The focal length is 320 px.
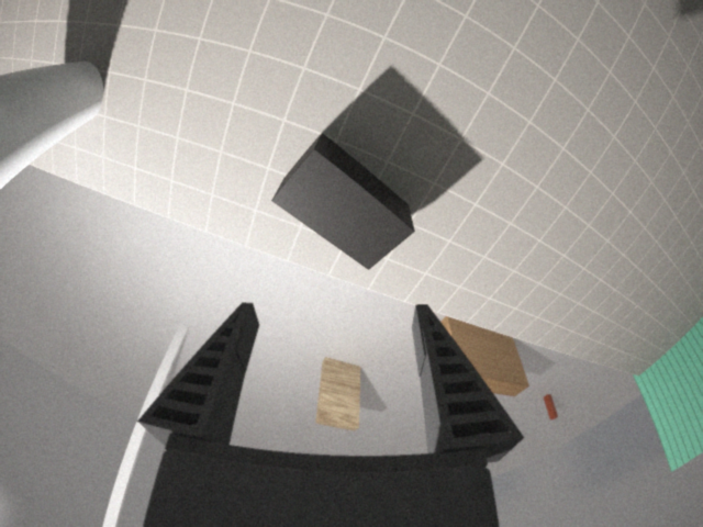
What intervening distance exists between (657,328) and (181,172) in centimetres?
64.7

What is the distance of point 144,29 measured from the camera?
0.14 m

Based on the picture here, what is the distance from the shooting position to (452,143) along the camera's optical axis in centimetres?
19.9

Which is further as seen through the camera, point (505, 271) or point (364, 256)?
point (505, 271)

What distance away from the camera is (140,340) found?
1945 mm

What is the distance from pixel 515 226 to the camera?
0.776 feet

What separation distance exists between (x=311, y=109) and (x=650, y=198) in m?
0.32

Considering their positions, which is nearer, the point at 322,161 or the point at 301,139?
the point at 322,161

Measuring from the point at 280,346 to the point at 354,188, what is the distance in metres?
1.79

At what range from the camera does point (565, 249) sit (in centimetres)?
24.8

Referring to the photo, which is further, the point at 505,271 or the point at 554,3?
the point at 505,271

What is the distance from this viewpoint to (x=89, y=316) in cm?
183.6

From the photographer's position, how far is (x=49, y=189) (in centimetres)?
116.7

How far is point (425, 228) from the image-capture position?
24.3cm

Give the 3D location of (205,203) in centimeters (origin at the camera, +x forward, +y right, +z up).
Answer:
(23.4, -11.7, 4.8)

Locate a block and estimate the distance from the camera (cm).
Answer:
(345, 203), 19.1 cm

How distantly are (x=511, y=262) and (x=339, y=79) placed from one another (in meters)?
0.21

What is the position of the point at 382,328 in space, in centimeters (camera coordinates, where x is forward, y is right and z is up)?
(168.9, 17.0, -35.4)

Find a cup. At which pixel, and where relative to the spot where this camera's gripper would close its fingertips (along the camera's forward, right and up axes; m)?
(45, 110), offset (-0.008, -0.183, 0.116)
